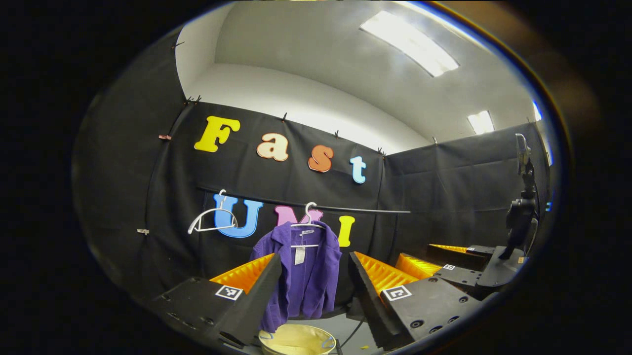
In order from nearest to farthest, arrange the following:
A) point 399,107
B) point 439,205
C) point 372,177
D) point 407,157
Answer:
point 439,205 < point 407,157 < point 372,177 < point 399,107

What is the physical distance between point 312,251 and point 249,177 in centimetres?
69.7

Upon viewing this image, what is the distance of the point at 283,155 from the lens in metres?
1.141

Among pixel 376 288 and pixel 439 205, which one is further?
pixel 439 205

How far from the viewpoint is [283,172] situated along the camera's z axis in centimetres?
111.5

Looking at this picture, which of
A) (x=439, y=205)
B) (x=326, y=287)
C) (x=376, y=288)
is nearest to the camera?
(x=376, y=288)

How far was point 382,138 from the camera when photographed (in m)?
2.057

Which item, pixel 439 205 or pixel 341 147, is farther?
pixel 341 147

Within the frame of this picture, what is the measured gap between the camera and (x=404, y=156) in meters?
1.231

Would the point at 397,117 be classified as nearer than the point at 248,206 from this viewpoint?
No

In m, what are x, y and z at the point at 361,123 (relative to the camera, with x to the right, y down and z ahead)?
(0.621, -0.911, 1.978)

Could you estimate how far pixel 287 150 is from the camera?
1161 mm

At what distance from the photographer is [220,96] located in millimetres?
1384

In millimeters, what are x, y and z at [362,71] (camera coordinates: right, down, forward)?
(630, -1690, 1571)

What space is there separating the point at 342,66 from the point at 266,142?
1.652 m

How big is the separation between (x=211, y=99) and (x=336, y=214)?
200.4 cm

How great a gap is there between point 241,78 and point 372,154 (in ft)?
6.664

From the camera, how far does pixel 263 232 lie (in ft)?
3.140

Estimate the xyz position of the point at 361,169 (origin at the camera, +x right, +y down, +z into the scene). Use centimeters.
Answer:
(41.7, -12.4, 139.6)

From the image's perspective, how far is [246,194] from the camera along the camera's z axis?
0.979m

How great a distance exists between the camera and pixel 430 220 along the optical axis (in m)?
0.864

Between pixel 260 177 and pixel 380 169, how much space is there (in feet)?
3.704

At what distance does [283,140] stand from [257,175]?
373 millimetres
